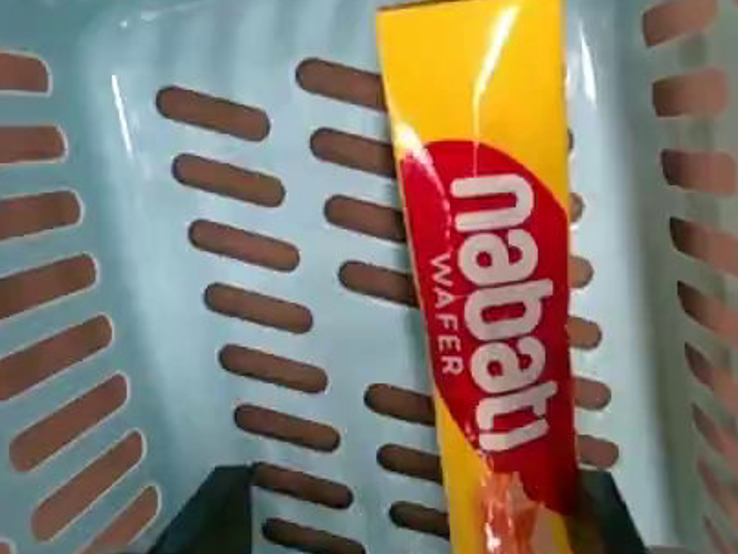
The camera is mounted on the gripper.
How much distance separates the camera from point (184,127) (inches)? around 9.3 inches
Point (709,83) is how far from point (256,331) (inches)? around 6.4 inches
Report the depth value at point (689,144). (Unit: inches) around 6.8 inches
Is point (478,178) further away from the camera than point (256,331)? nope
